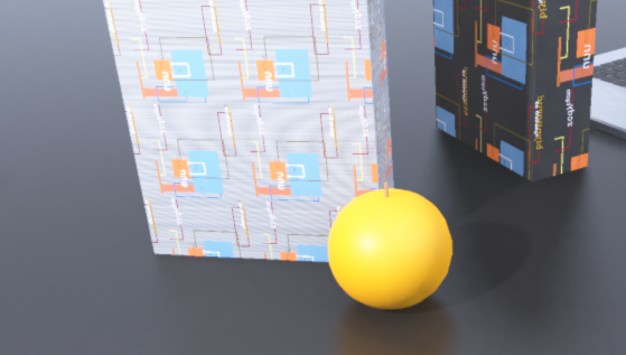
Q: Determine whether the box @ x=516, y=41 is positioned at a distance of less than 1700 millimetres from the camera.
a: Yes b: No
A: a
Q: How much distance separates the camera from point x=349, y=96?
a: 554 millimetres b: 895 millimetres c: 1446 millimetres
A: a
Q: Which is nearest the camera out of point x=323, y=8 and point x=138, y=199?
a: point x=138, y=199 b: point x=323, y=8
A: b
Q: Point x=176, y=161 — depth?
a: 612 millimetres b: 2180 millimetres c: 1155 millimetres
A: a
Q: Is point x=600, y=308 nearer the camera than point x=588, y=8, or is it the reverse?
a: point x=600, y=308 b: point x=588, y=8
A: a
